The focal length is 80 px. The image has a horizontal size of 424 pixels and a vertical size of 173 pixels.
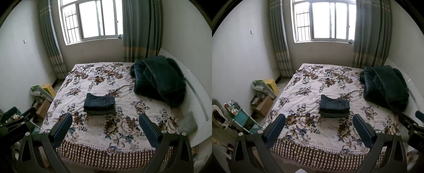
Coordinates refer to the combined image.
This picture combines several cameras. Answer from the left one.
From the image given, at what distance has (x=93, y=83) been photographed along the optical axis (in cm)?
125.2

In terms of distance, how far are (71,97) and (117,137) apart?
0.789 metres

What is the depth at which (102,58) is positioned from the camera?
1.892 m

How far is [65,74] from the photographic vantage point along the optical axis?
2.127 m

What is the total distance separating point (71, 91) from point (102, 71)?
0.661 metres

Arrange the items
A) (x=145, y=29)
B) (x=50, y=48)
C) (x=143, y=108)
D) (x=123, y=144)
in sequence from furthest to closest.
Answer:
(x=50, y=48), (x=145, y=29), (x=143, y=108), (x=123, y=144)

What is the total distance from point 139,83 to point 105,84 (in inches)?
20.09

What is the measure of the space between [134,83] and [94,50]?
1.246m

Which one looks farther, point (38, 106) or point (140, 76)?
point (38, 106)

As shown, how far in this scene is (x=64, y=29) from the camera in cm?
143.7

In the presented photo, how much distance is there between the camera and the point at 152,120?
74.7 cm

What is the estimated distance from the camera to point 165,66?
0.845 m

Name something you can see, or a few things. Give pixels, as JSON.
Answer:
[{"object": "white headboard", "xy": [196, 85]}]

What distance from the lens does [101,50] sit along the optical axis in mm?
1767

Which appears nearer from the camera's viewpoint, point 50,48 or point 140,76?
point 140,76

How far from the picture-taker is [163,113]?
0.774 metres

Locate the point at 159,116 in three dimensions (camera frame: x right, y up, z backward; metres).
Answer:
(0.622, -0.310, -0.757)

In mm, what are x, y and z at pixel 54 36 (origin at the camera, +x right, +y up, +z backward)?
(-1220, 1273, -1339)
